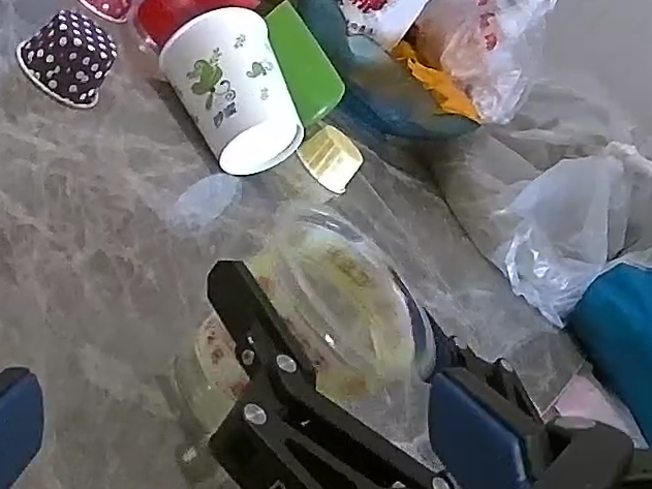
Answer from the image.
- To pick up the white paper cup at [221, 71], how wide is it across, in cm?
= 6
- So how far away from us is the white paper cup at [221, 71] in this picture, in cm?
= 42
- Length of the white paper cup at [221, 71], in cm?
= 10
